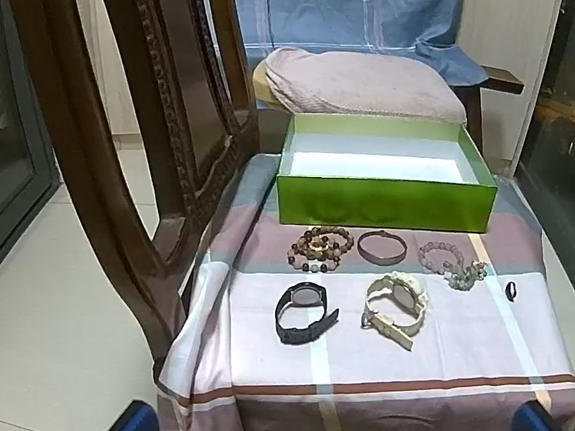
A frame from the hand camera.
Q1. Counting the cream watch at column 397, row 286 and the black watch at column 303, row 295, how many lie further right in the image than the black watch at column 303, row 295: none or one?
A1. One.

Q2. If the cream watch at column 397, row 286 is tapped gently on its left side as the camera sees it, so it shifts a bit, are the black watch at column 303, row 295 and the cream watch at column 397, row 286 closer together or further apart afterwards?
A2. Further apart.

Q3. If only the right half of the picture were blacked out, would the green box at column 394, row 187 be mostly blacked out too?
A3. Yes.

